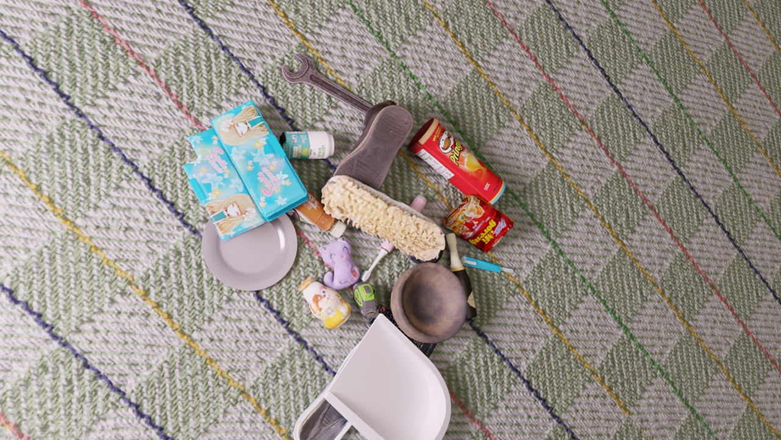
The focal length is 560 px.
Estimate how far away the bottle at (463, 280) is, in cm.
120.3
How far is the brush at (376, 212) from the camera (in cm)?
110.6
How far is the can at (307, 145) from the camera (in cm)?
111.3
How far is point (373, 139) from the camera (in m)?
1.095
